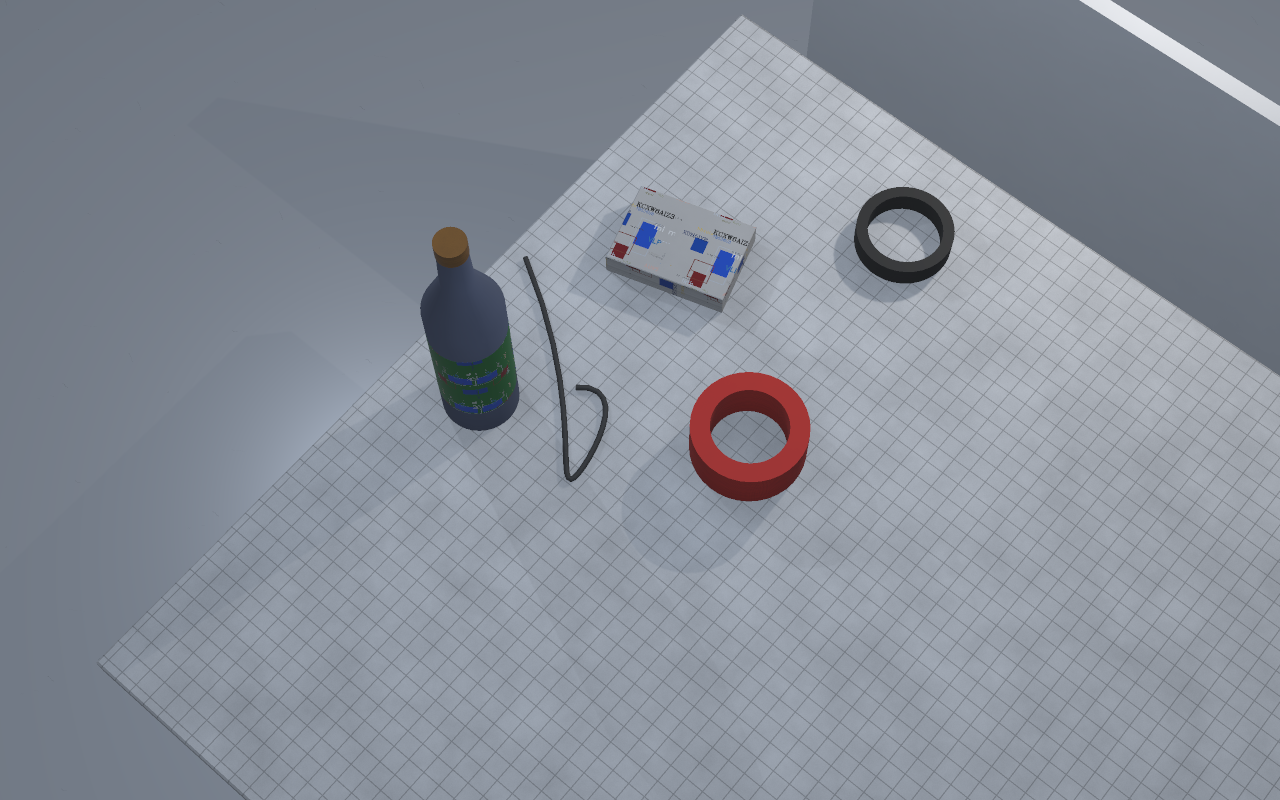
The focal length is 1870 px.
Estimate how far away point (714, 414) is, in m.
1.79
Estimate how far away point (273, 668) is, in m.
1.72
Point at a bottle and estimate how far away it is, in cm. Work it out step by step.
Position in the image: (469, 337)
Edges: (426, 336), (507, 320)
Apparent size = sqrt((507 - 426)^2 + (336 - 320)^2) = 83 px
Physical size: about 7.3 cm
Distance = focal length * physical size / apparent size = 1870 * 7.3 / 83 = 164.5 cm
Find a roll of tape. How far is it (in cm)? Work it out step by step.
Position in the image: (754, 399)
Edges: (750, 372), (750, 500)
Apparent size = 500 - 372 = 128 px
Physical size: about 12.3 cm
Distance = focal length * physical size / apparent size = 1870 * 12.3 / 128 = 179.7 cm
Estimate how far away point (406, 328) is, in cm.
255.1
